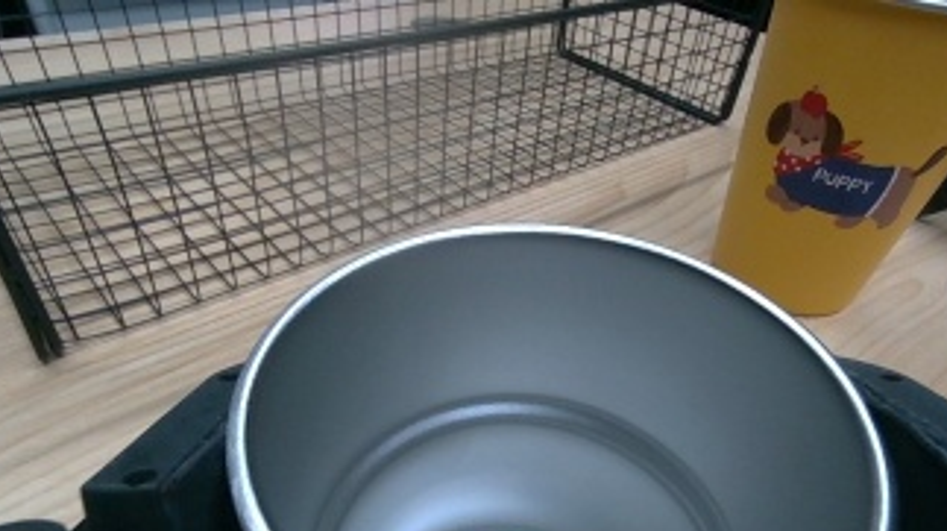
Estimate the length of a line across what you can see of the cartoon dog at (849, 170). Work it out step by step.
Physical span ≈ 4.9 cm
Endpoints: (766, 133), (905, 195)
Span in pixels = √((905 − 766)² + (195 − 133)²) = 152 px
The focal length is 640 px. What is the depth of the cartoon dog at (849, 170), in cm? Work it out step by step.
Depth = focal length × physical span ÷ span in pixels = 640 × 4.9 ÷ 152 = 20.6 cm
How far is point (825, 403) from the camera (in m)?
0.08
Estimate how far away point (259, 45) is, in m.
0.42
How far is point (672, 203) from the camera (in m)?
0.31
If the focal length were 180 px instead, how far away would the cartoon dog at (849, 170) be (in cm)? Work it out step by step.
Depth = focal length × physical span ÷ span in pixels = 180 × 4.9 ÷ 152 = 5.8 cm
